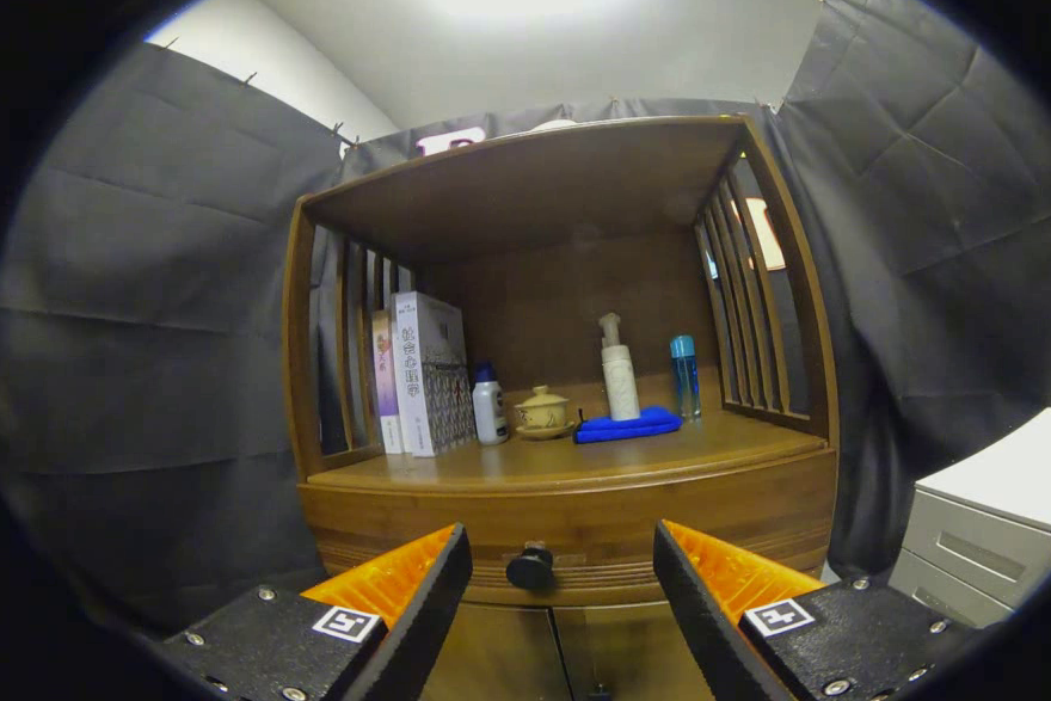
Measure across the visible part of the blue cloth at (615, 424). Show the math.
Physical size ≈ 13.1 cm
Edges: (578, 429), (679, 417)
Size in the image = sqrt((679 - 578)^2 + (429 - 417)^2) = 102 px
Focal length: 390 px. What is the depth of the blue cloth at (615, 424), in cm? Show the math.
Distance = focal length * physical size / size in the image = 390 * 13.1 / 102 = 50.1 cm
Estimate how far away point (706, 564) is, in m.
0.109
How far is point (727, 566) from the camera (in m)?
0.102
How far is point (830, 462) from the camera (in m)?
0.259
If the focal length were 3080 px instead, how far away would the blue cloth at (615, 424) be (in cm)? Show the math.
Distance = focal length * physical size / size in the image = 3080 * 13.1 / 102 = 395.6 cm
